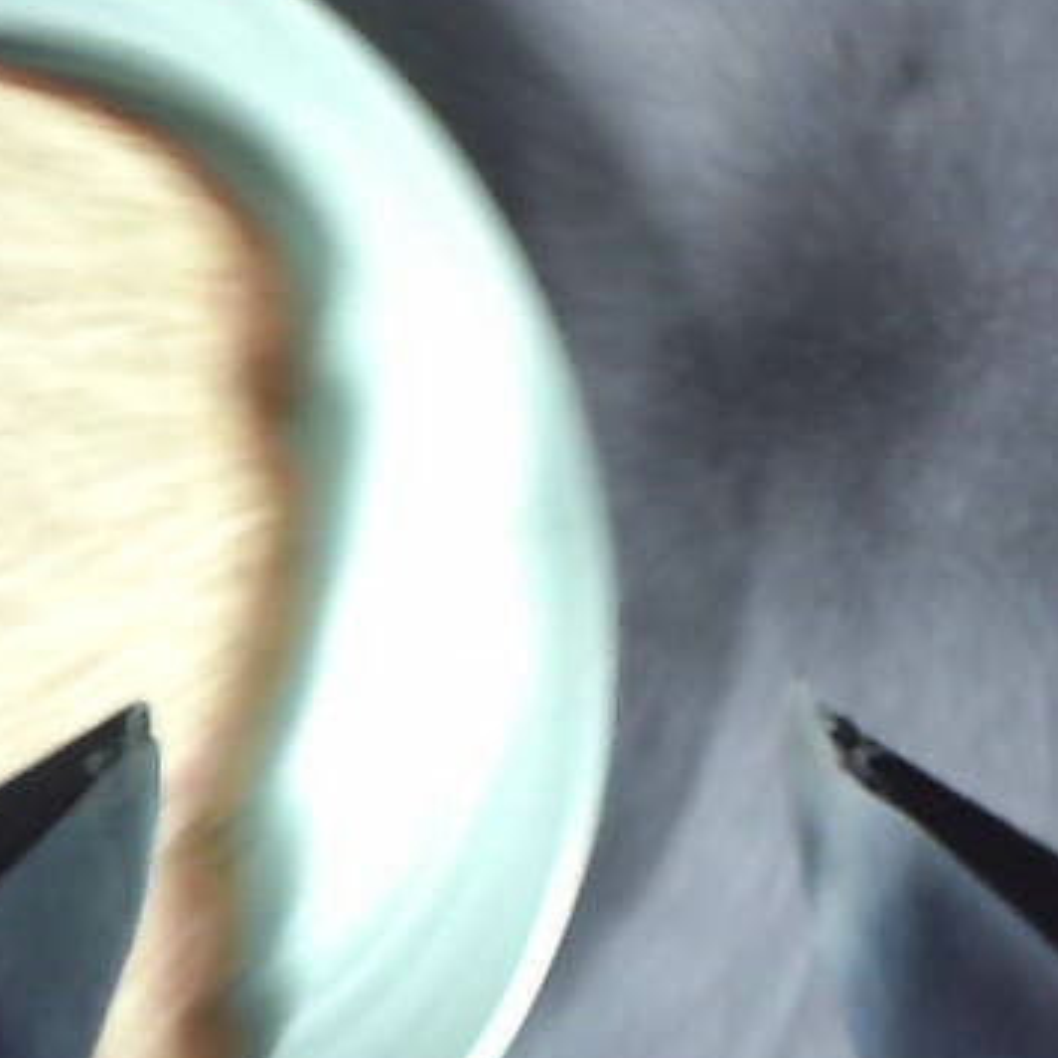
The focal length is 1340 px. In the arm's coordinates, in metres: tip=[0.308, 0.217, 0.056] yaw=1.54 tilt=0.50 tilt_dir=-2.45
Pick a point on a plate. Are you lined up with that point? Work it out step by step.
Plate: at (433, 788)
Spot straight below the gripper: (588, 679)
Offset right in the image ≈ -0.022 m
Offset up in the image ≈ -0.017 m
Image right, in the arm's axes = (cos(yaw), sin(yaw)) = (cos(1.54), sin(1.54)) = (0.031, 1.000)
Image up, in the arm's axes = (-sin(yaw), cos(yaw)) = (-1.000, 0.031)
Move = offset right × image right + offset up × image up = -0.022 × (0.031, 1.000) + (-0.017) × (-1.000, 0.031) = (0.016, -0.023) m
Target = tip + move = (0.308, 0.217) + (0.016, -0.023) = (0.324, 0.194) m
Length of the move = √(0.016² + (-0.023)²) = 0.028 m
Lined up (within 0.02 m)? 0.028 ≥ 0.02, so no
